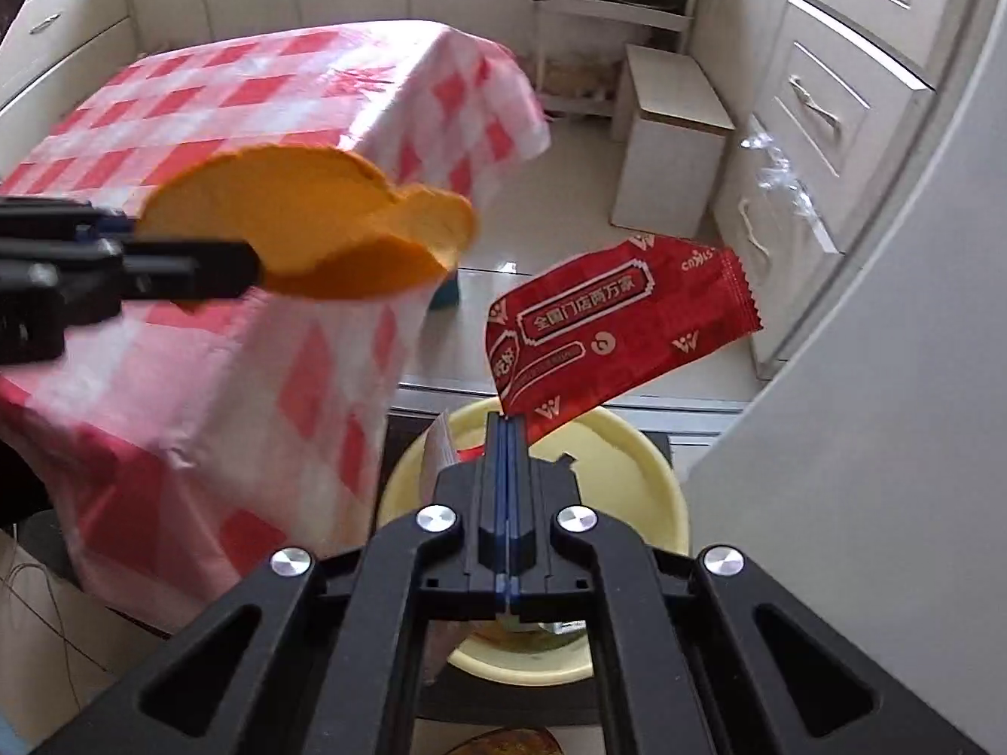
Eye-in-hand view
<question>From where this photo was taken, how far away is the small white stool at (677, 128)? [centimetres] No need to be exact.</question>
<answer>73</answer>
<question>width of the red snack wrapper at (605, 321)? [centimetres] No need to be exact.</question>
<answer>4</answer>
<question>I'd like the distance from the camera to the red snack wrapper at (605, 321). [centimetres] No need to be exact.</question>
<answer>13</answer>
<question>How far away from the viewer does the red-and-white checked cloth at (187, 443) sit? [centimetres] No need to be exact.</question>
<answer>14</answer>
